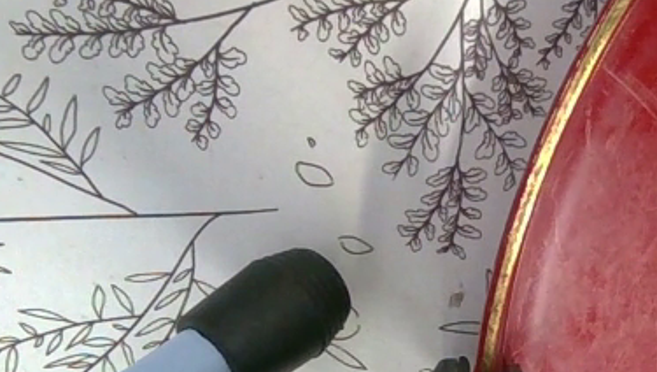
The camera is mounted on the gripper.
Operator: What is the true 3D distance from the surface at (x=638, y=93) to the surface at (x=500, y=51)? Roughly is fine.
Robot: 26 mm
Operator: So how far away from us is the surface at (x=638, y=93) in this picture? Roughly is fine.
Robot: 128 mm
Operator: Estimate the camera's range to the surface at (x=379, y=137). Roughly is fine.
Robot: 139 mm
